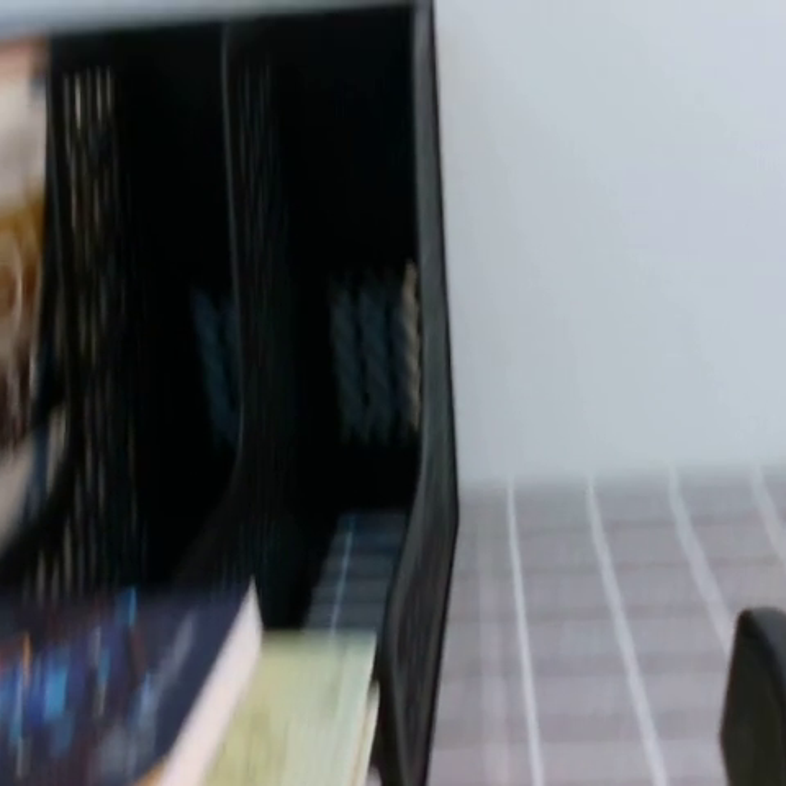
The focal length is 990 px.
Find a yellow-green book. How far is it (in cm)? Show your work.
Position in the image: (302, 721)
Opposite edges: (238, 709), (375, 709)
Size in pixels = 375 − 238 = 137 px
True size ≈ 4.2 cm
Depth = focal length × true size ÷ size in pixels = 990 × 4.2 ÷ 137 = 30.4 cm
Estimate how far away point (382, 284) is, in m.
0.556
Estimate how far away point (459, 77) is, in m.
0.546
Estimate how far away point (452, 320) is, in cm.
59.6
